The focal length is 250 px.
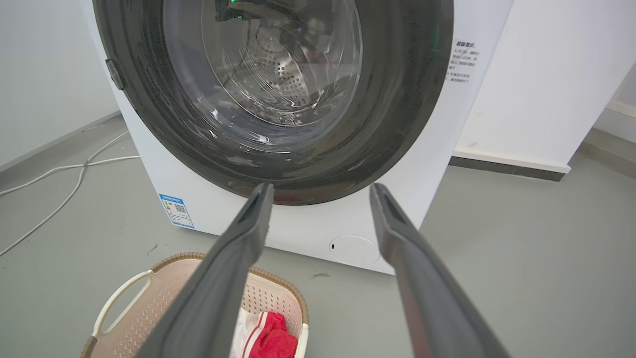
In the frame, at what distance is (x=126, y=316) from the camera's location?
0.399 m

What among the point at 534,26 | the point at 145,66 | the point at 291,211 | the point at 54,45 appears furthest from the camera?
the point at 54,45

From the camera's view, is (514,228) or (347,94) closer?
(347,94)

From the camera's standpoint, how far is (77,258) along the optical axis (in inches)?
24.47

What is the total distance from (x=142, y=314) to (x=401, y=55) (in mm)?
583

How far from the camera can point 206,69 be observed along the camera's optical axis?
0.422m

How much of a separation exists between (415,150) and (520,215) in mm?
677

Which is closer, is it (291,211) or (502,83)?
(291,211)

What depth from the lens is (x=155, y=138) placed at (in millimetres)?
496

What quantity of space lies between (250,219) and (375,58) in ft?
0.918

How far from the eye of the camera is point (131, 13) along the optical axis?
0.339 metres

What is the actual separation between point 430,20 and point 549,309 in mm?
684

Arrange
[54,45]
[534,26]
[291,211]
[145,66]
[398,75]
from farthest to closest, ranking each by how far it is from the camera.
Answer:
[54,45] > [534,26] > [291,211] > [145,66] > [398,75]

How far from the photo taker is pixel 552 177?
0.938 m

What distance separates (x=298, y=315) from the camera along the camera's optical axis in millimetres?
418

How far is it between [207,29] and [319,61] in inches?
7.43

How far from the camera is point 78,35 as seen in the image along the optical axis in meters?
0.925

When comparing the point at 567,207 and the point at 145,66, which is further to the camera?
the point at 567,207

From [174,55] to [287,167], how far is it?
0.255m

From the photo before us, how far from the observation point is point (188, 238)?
2.249ft

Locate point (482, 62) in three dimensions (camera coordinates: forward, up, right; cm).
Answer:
(29.2, 14.0, 20.1)

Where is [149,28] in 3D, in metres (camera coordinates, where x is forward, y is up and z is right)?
(0.355, 0.223, -0.248)

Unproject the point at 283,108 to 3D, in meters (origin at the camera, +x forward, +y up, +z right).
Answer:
(0.440, 0.125, -0.059)
